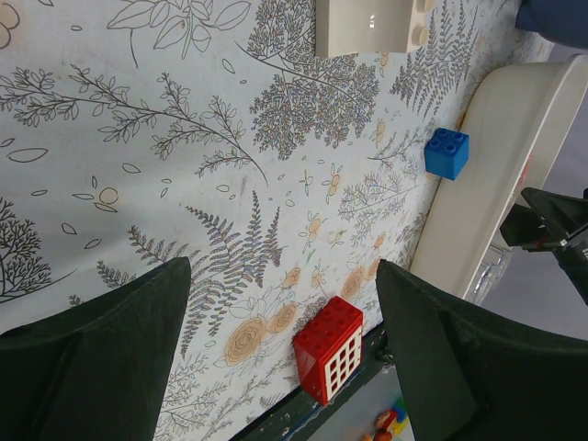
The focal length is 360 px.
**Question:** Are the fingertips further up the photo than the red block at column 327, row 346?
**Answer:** yes

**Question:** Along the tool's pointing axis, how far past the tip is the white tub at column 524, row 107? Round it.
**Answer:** 24 cm

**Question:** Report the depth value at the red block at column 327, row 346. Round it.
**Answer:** 31 cm

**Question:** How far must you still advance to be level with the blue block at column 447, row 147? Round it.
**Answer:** 20 cm

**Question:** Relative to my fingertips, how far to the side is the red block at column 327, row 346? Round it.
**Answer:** 4 cm right

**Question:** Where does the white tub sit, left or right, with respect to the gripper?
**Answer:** right

